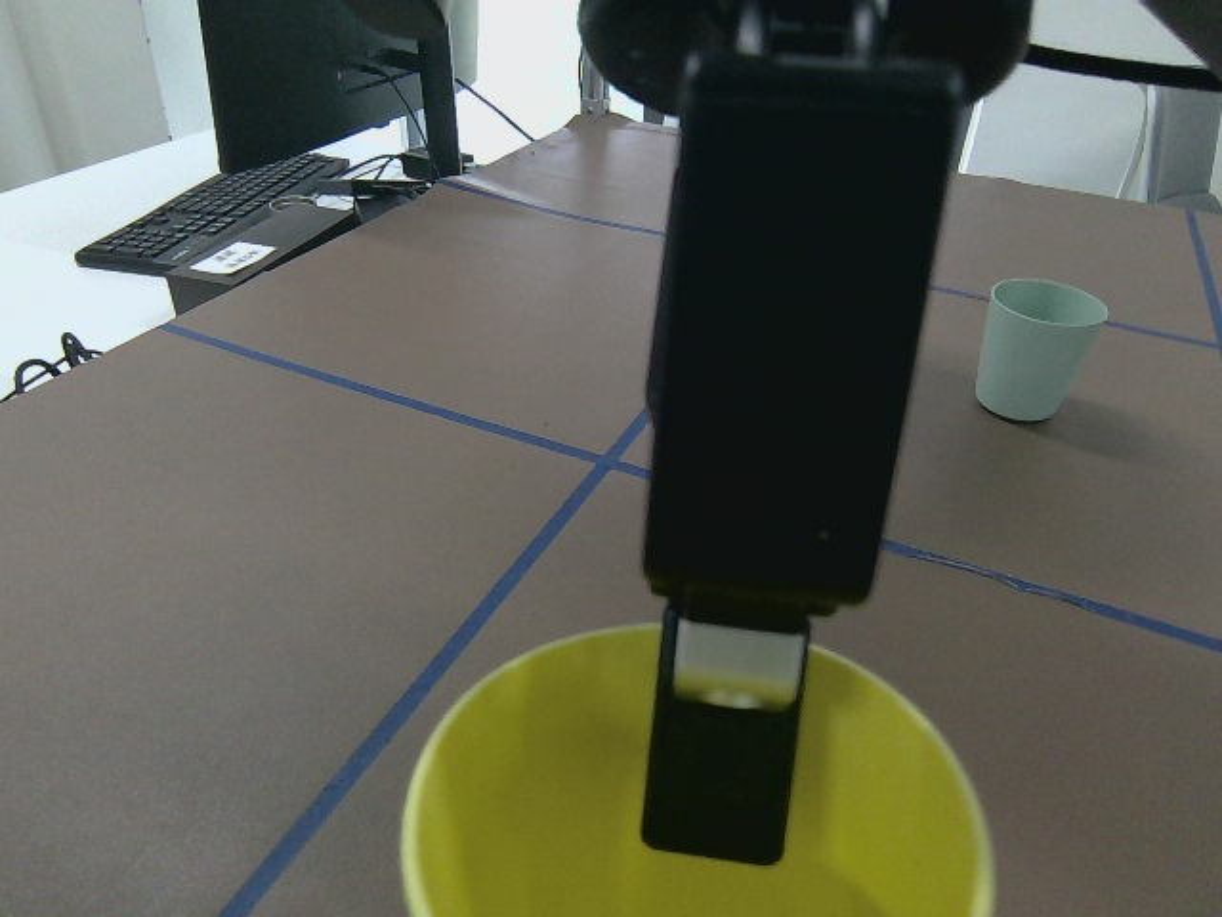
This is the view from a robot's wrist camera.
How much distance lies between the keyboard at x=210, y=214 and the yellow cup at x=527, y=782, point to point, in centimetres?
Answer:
About 111.9cm
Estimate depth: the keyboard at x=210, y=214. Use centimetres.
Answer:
About 108.5cm
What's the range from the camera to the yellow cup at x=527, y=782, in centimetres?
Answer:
About 13.7cm
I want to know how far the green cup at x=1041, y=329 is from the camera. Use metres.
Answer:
About 0.602m
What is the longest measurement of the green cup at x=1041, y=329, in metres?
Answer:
About 0.104m
